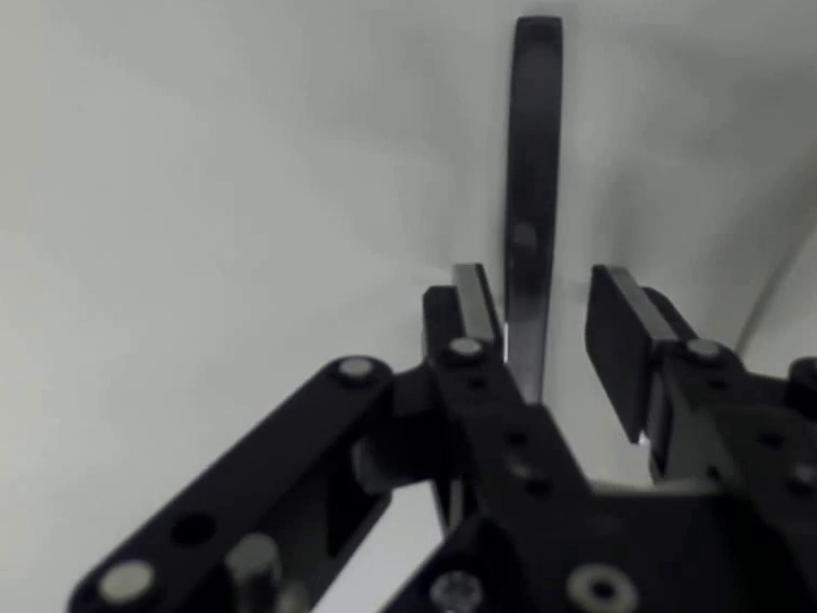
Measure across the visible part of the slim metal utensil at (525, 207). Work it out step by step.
Actual size ~ 1.2 cm
Endpoints: (504, 207), (557, 209)
Apparent size = sqrt((557 - 504)**2 + (209 - 207)**2) = 53 px
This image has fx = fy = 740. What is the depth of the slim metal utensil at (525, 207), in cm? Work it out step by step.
Distance from the camera = focal length * actual size / apparent size = 740 * 1.2 / 53 = 16.8 cm
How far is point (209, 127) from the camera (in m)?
0.170
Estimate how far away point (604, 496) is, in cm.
8.8
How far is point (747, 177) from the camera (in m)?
0.167
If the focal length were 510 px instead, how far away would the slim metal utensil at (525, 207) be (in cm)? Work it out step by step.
Distance from the camera = focal length * actual size / apparent size = 510 * 1.2 / 53 = 11.5 cm
